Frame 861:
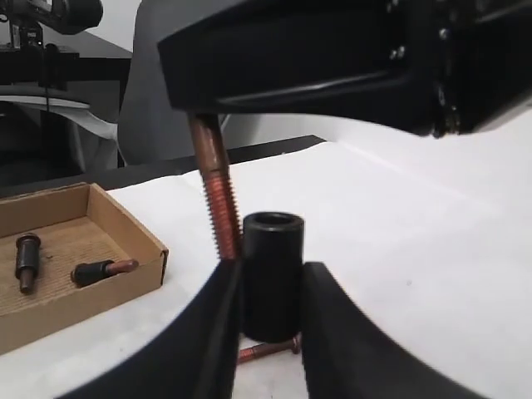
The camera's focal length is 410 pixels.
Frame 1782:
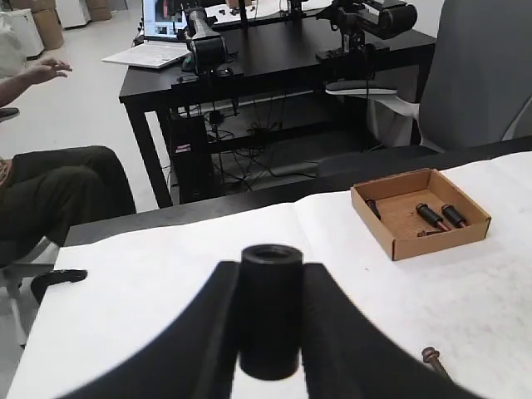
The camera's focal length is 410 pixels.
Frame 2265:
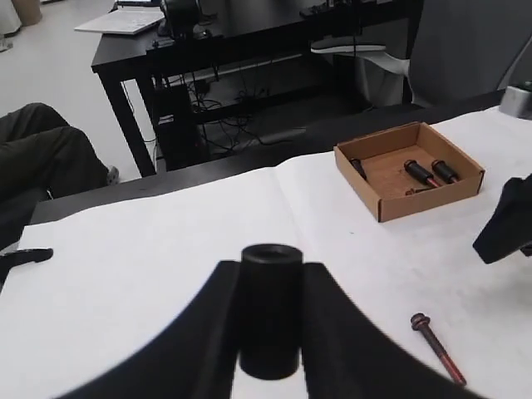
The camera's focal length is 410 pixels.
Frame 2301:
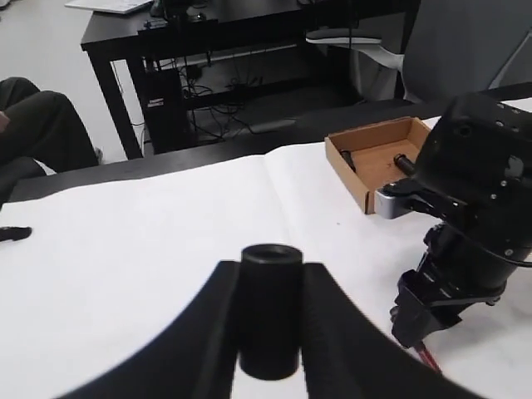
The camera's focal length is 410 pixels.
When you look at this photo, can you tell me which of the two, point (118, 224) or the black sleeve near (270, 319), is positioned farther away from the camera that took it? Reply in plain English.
Point (118, 224) is the farther one.

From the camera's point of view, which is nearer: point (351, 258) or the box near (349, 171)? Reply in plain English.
Point (351, 258) is in front.

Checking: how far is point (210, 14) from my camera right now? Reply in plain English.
Estimated at 140.0 cm.

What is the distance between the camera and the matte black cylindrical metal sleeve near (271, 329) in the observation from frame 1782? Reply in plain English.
It's 10.7 cm away.

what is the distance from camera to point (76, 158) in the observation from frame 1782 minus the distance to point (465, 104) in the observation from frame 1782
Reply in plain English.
It's 19.5 cm deeper.

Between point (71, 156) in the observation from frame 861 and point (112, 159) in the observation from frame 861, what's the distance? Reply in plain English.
I'd say 45.0 cm.

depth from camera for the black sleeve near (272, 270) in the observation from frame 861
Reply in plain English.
11.2 cm or so.

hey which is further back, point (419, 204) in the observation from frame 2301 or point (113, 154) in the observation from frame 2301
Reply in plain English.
Point (113, 154) in the observation from frame 2301, it's more distant.

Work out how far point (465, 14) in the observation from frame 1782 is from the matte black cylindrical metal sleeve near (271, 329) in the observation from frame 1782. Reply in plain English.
Somewhere around 136.4 cm.

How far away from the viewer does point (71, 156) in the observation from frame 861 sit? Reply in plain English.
That's 192.4 cm.

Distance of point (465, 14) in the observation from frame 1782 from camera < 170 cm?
yes

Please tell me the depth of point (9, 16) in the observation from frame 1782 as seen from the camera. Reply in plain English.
Estimated at 447.4 cm.

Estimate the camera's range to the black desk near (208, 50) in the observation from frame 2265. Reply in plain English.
135.6 cm, roughly.

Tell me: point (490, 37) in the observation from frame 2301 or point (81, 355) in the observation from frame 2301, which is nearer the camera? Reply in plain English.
It's point (81, 355) in the observation from frame 2301.

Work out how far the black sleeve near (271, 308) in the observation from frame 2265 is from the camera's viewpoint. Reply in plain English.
Depth: 10.8 cm.

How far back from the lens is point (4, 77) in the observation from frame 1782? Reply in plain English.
Around 442.6 cm.

